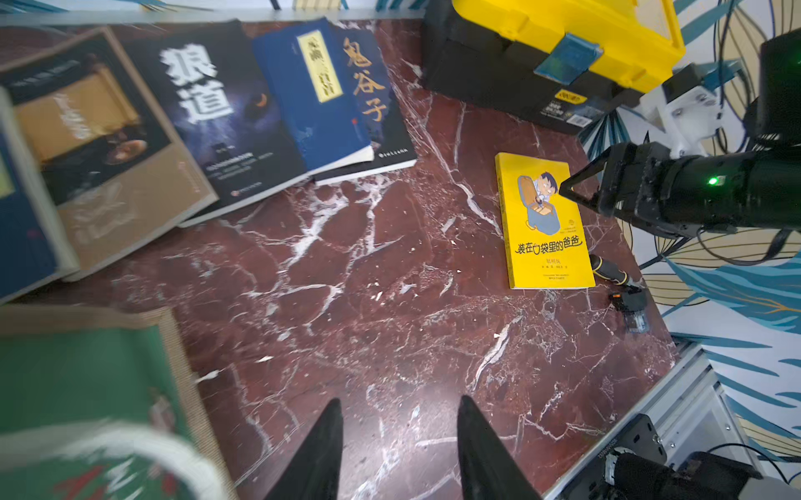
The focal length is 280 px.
Seen from behind a backlit sign showing this photo, does the blue book at column 301, row 58 appear to the right or left of the bright yellow book at column 543, row 230?
A) left B) right
Answer: B
Which word, right or left, makes 'the blue book at column 301, row 58 is not to the ___ of the gripper' true from the camera's view?
A) right B) left
Answer: A
Keeping the bright yellow book at column 543, row 230 visible while masking the dark book at column 198, row 68, from which side of the image should a card slide in: right or left?
A) left B) right
Answer: A
If I rotate the picture 270 degrees clockwise, is the gripper above or below the dark book at column 198, row 68?
A) above B) below
Answer: A
Which is safer from a crop that removes the top part of the photo, the bright yellow book at column 543, row 230 or the blue book at column 301, row 58?
A) the blue book B) the bright yellow book
Answer: B
